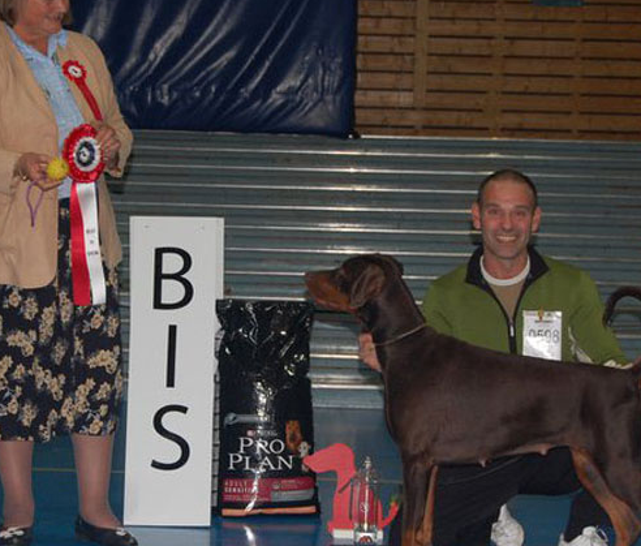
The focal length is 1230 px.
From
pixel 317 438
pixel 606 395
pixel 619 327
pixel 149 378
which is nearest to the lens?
pixel 606 395

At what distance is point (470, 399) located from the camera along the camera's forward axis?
137 inches

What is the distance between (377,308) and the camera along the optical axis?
3.58 metres

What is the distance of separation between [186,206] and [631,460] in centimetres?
572

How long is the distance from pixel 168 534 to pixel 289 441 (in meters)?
0.61

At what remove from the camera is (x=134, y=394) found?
4.20 meters

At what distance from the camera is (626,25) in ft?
29.9

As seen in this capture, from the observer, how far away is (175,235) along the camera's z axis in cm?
422

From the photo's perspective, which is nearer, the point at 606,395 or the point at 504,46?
the point at 606,395

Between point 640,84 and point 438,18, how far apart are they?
1.57m

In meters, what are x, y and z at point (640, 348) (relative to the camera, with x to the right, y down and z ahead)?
(2.11, 0.50, 8.10)

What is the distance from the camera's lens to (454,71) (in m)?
9.13

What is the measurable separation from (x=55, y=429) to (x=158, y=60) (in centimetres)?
531

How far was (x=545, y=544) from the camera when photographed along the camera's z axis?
4147 millimetres

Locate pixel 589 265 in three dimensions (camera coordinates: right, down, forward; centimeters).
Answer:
(187, -5, 856)

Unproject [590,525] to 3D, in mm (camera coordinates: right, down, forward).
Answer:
(826, 773, 3753)

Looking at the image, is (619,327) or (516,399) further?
(619,327)

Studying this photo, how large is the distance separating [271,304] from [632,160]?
5100mm

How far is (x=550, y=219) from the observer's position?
342 inches

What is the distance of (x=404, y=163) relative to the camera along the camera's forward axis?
890 cm

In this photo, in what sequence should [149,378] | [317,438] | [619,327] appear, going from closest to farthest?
[149,378] < [317,438] < [619,327]

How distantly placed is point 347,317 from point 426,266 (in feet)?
2.58

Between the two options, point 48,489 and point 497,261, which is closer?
point 497,261
